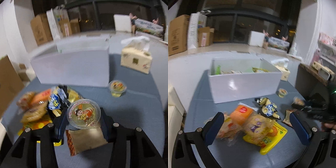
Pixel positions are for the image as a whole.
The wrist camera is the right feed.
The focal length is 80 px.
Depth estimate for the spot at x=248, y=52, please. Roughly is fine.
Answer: approximately 53 centimeters
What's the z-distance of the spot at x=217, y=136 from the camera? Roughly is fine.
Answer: approximately 15 centimeters
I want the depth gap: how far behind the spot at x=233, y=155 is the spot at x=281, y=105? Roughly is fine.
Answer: approximately 18 centimeters
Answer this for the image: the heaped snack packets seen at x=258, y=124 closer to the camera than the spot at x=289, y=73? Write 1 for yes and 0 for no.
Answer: 1
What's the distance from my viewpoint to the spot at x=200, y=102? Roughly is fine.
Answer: approximately 26 centimeters
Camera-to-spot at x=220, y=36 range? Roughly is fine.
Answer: approximately 85 centimeters
